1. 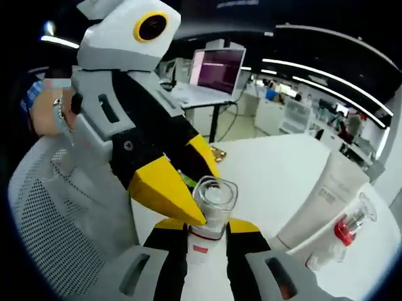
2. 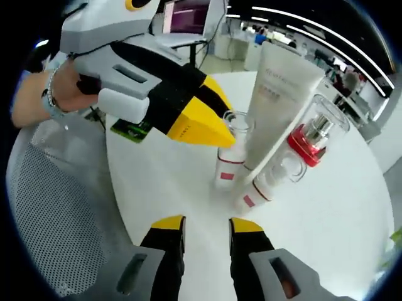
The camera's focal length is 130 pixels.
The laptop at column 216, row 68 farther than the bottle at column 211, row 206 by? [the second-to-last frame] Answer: Just about 45.5 centimeters.
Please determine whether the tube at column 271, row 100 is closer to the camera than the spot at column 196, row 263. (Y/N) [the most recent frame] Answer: Y
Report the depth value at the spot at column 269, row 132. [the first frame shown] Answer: It's about 249.0 centimeters away.
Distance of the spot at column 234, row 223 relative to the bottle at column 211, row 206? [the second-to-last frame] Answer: About 3.5 centimeters apart.
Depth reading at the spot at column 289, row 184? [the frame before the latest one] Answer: Estimated at 32.5 centimeters.
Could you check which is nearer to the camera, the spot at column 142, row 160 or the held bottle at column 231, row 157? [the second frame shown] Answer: The nearer one is the held bottle at column 231, row 157.
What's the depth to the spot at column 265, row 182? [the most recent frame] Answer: 10.5 centimeters.
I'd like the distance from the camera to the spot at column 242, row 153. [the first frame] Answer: Maybe 43.1 centimeters.
